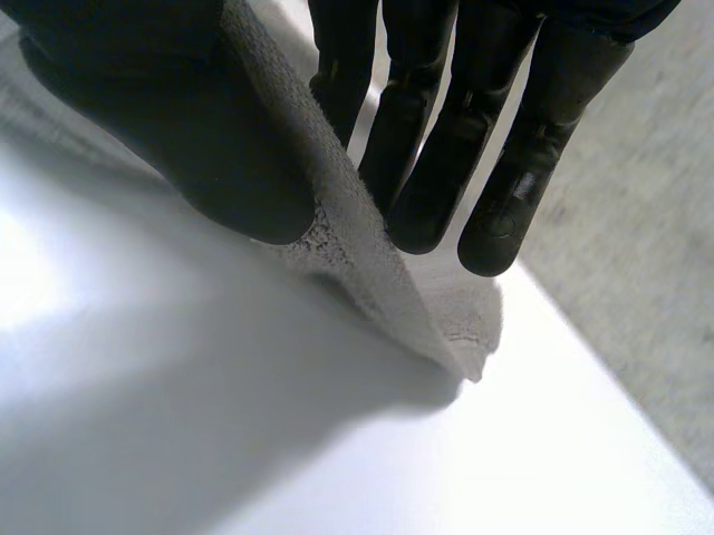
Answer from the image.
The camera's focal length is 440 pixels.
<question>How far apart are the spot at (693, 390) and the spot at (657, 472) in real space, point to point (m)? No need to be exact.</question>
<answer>approximately 0.12m</answer>
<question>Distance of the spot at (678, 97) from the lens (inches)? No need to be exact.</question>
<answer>approximately 18in</answer>
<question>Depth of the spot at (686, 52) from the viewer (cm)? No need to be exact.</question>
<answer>approximately 45cm</answer>
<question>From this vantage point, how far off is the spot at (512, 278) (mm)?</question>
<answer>approximately 495mm</answer>
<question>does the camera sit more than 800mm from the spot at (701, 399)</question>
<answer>nope</answer>
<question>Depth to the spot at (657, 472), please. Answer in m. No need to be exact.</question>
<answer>approximately 0.41m</answer>
